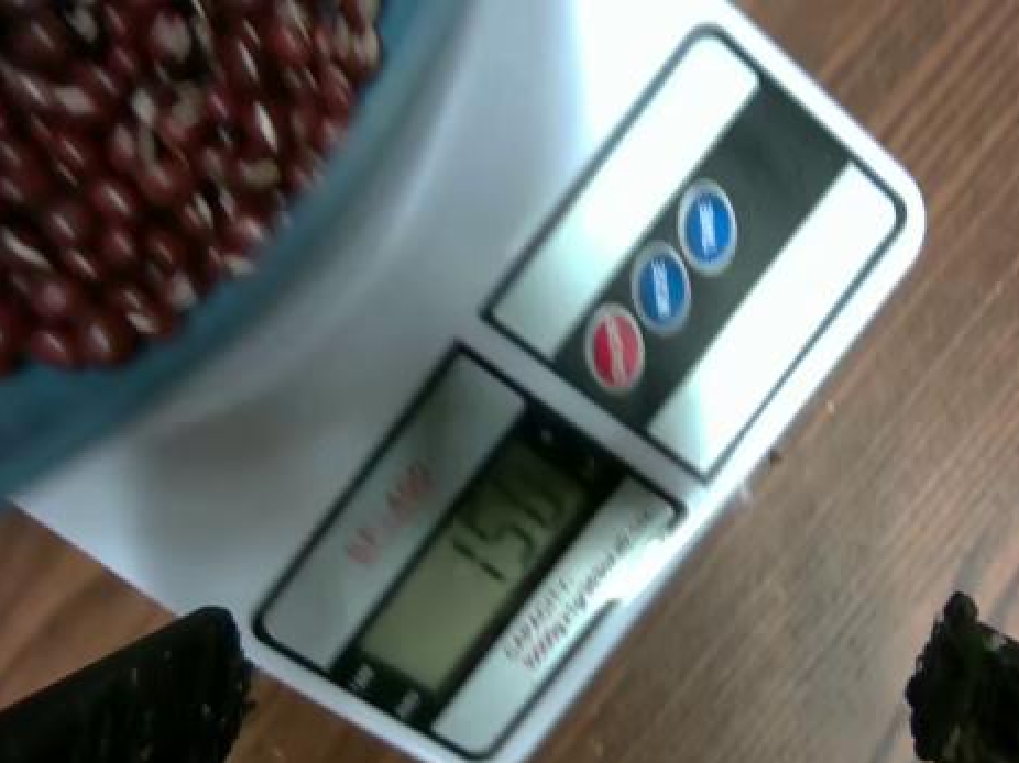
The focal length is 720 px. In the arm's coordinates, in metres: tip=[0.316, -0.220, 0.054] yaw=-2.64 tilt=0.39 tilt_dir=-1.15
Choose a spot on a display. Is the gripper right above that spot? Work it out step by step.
Display: pixel (518, 509)
Going straight down, the gripper lands at: (585, 555)
Gap right in the picture ≈ -0.013 m
Gap up in the picture ≈ 0.009 m
Picture right, in the arm's axes = (cos(yaw), sin(yaw)) = (cos(-2.64), sin(-2.64)) = (-0.877, -0.481)
Picture up, in the arm's axes = (-sin(yaw), cos(yaw)) = (0.481, -0.877)
Move = gap right × picture right + gap up × picture up = -0.013 × (-0.877, -0.481) + 0.009 × (0.481, -0.877) = (0.016, -0.002) m
New position = tip + move = (0.316, -0.220) + (0.016, -0.002) = (0.332, -0.222) m
Length of the move = √(0.016² + (-0.002)²) = 0.016 m
Lined up (within 0.02 m)? 0.016 < 0.02, so yes
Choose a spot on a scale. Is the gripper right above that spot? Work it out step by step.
Scale: pixel (434, 476)
Going straight down, the gripper lands at: (585, 555)
Gap right in the picture ≈ -0.029 m
Gap up in the picture ≈ 0.016 m
Picture right, in the arm's axes = (cos(yaw), sin(yaw)) = (cos(-2.64), sin(-2.64)) = (-0.877, -0.481)
Picture up, in the arm's axes = (-sin(yaw), cos(yaw)) = (0.481, -0.877)
Move = gap right × picture right + gap up × picture up = -0.029 × (-0.877, -0.481) + 0.016 × (0.481, -0.877) = (0.033, 0.000) m
New position = tip + move = (0.316, -0.220) + (0.033, 0.000) = (0.349, -0.220) m
Length of the move = √(0.033² + 0.000²) = 0.033 m
Lined up (within 0.02 m)? 0.033 ≥ 0.02, so no
